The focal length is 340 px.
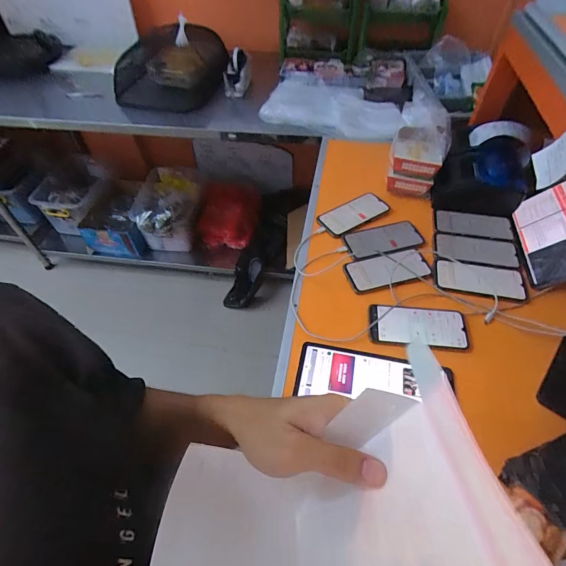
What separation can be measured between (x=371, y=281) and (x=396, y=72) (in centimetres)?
96.5

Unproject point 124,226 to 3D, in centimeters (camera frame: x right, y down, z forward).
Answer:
(-79.5, -28.6, 173.2)

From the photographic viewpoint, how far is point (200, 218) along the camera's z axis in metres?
1.833

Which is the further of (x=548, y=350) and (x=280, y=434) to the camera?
(x=548, y=350)

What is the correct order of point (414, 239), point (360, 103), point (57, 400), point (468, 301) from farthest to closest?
point (360, 103) > point (414, 239) > point (468, 301) > point (57, 400)

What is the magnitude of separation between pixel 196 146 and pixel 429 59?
1320 millimetres

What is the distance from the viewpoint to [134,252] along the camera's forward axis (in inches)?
66.01

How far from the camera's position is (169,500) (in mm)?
220

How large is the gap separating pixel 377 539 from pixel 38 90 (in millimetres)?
1662

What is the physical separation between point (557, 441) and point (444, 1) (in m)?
1.372

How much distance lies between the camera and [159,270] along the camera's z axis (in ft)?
5.723

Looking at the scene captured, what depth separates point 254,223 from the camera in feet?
5.815

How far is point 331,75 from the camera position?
4.280 ft

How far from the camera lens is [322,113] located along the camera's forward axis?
1105mm

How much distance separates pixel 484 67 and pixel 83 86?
131.1 centimetres

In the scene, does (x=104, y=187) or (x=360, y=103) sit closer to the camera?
(x=360, y=103)

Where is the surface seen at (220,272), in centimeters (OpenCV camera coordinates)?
(-30.9, -5.4, 170.6)

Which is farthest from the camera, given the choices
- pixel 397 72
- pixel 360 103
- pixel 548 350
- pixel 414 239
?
pixel 397 72

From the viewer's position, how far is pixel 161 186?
1.719 meters

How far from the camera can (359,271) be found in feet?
2.338

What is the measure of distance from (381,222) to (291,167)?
1.281 meters

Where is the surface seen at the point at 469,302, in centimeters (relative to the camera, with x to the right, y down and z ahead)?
(35.5, 3.7, 65.5)

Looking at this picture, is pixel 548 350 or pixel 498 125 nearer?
pixel 548 350
